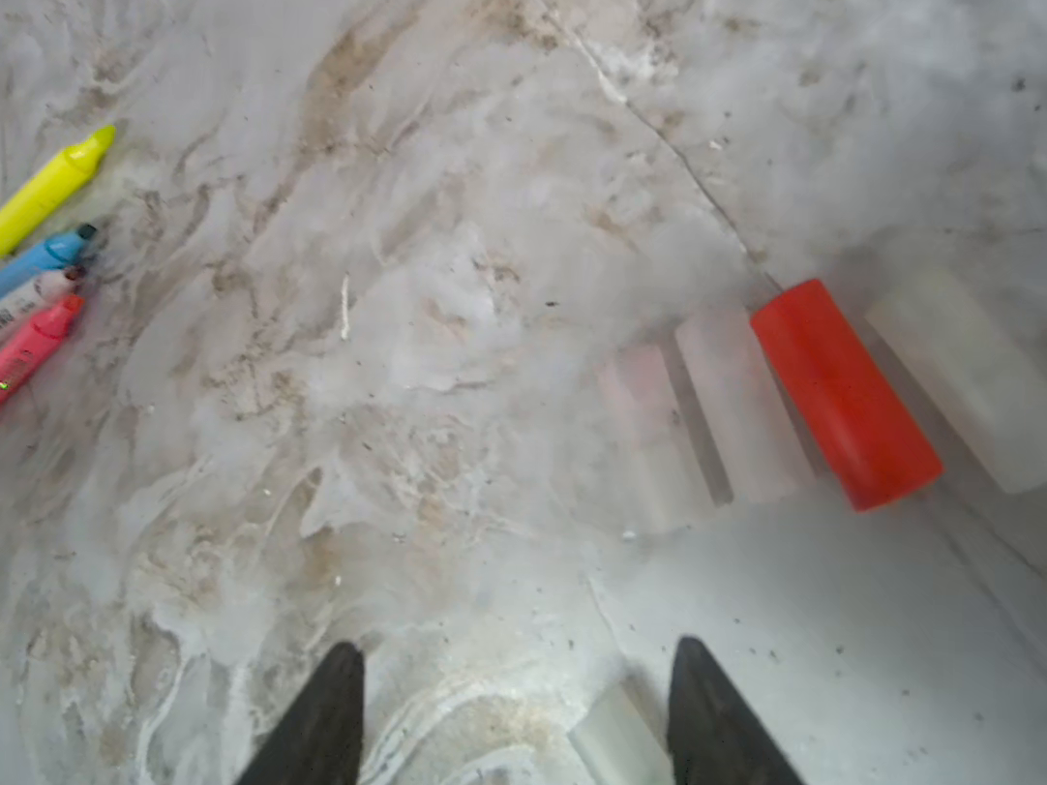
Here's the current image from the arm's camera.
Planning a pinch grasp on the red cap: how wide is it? 0.6 inches
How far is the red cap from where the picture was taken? 4.6 inches
